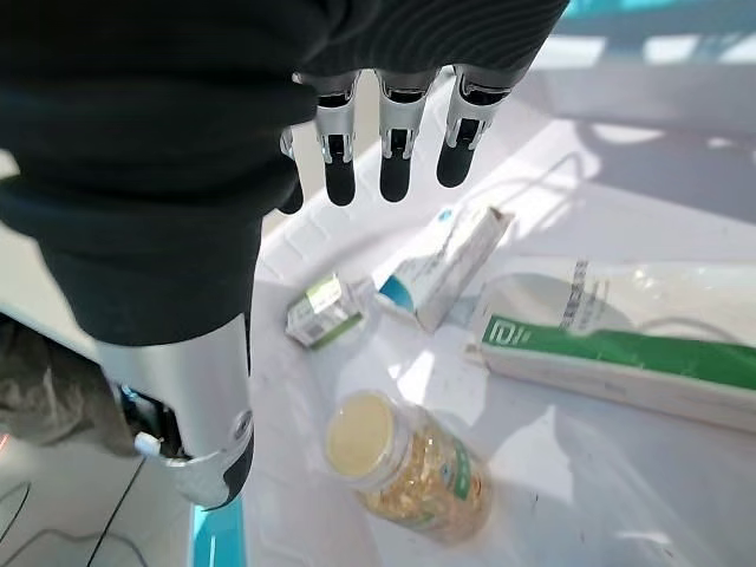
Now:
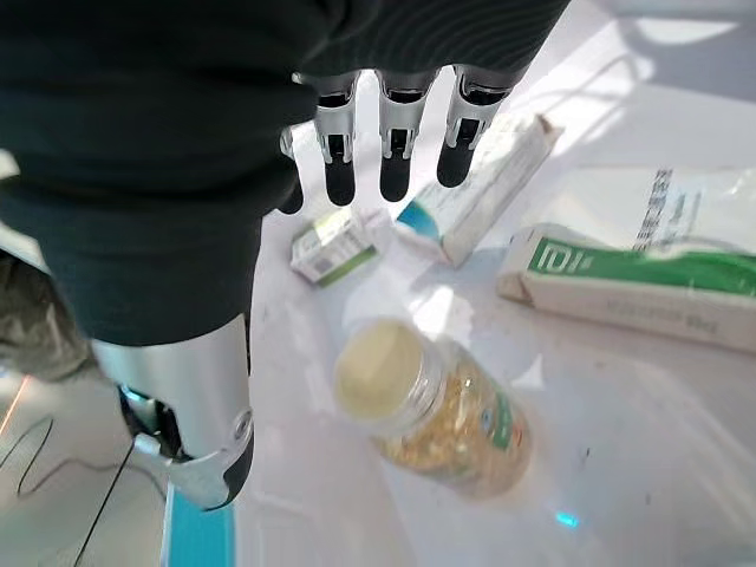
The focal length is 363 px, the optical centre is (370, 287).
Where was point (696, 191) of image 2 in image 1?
[606, 280]
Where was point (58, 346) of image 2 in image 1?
[53, 410]
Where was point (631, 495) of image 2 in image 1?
[569, 534]
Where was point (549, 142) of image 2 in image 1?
[502, 227]
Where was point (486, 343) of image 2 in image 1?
[454, 403]
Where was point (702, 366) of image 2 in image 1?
[620, 422]
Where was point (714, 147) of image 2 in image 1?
[627, 236]
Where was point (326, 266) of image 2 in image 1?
[318, 331]
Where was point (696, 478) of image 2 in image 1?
[617, 518]
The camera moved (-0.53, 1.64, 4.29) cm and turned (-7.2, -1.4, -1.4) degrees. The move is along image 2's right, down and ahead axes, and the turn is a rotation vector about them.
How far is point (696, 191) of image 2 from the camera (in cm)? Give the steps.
In image 1: (606, 280)
Lens distortion: small
Corrected for the turn = (606, 280) rotated by (7.2, 1.4, 1.4) degrees = (622, 240)
Parallax in x = 622 - 696 = -74 px
Pixels from centre = 622 - 370 = 252 px
Depth = (focal length * move right - pixels from centre * move ahead) / parallax = (363 * (-0.53) - 252 * 4.29) / (-74) = (-192.39 - 1081.08) / (-74) = -1273.47 / (-74) = 17.2 cm
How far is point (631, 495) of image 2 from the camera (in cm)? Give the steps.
In image 1: (569, 534)
Lens distortion: small
Corrected for the turn = (569, 534) rotated by (7.2, 1.4, 1.4) degrees = (560, 479)
Parallax in x = 560 - 631 = -71 px
Pixels from centre = 560 - 370 = 190 px
Depth = (focal length * move right - pixels from centre * move ahead) / parallax = (363 * (-0.53) - 190 * 4.29) / (-71) = (-192.39 - 815.1) / (-71) = -1007.49 / (-71) = 14.2 cm
